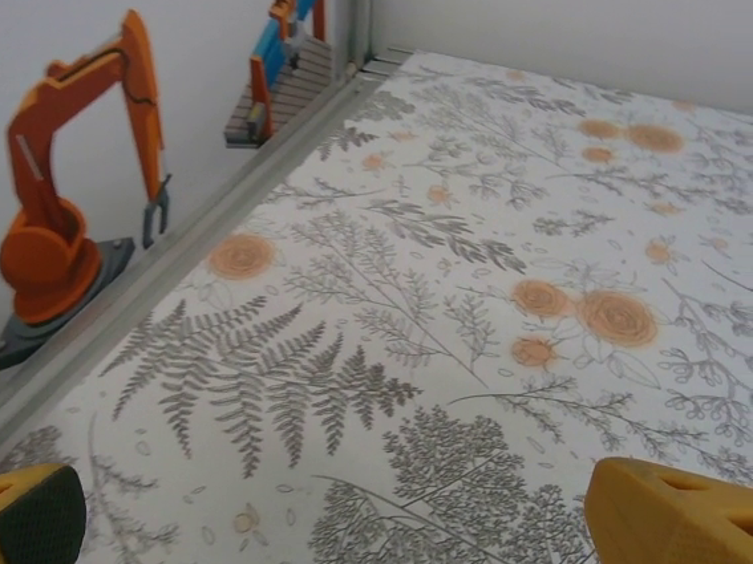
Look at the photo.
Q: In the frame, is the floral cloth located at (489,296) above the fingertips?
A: Yes.
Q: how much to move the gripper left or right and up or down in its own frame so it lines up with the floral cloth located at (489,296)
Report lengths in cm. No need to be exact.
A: It's 9 centimetres right and 6 centimetres down in the gripper's frame.
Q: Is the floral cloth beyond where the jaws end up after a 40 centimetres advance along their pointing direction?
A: No
